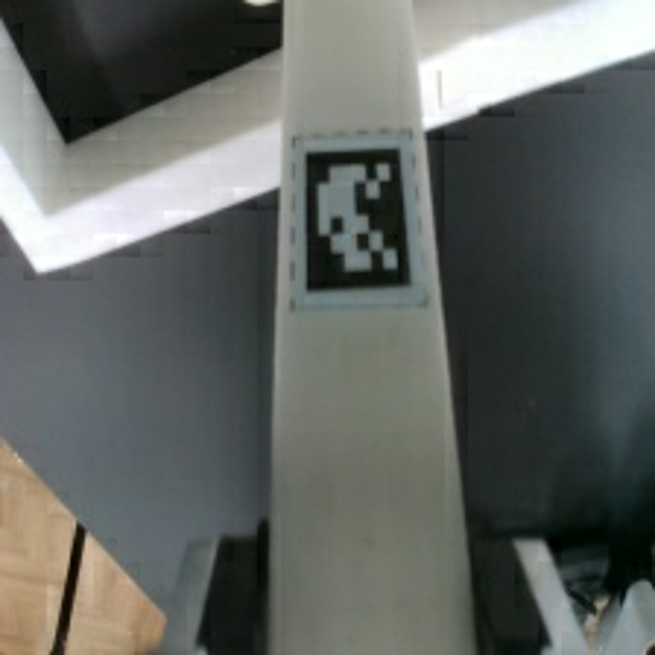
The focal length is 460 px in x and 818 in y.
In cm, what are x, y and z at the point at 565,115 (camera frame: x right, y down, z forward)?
(11.9, -5.9, 23.6)

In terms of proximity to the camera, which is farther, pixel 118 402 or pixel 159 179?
pixel 118 402

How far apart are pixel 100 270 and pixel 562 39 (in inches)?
10.11

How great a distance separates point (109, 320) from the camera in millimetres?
303

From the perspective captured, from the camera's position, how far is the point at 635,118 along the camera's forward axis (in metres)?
0.24

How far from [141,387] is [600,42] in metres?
0.30

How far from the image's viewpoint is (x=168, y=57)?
0.22 m

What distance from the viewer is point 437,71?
190 millimetres

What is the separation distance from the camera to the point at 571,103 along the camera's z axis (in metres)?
0.23

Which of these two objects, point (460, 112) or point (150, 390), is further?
point (150, 390)

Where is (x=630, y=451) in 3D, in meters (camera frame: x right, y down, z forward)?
(0.250, 0.061, 0.389)

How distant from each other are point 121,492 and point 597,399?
1.296ft

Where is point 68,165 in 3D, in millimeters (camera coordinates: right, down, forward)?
(-132, -44, 232)

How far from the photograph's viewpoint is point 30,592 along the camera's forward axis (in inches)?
87.08

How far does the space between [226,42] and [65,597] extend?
94.1 cm

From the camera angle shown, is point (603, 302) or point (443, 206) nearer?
point (443, 206)

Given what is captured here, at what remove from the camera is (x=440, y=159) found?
24.8cm

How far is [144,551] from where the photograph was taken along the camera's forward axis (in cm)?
46.3

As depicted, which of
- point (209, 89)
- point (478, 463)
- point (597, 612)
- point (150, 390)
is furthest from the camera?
point (597, 612)

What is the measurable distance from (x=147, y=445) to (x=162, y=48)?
21.4cm

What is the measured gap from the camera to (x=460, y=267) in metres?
0.28

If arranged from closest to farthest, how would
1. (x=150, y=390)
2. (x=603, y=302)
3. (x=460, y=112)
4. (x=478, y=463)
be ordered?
(x=460, y=112), (x=603, y=302), (x=150, y=390), (x=478, y=463)

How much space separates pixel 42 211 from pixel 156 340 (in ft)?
0.33
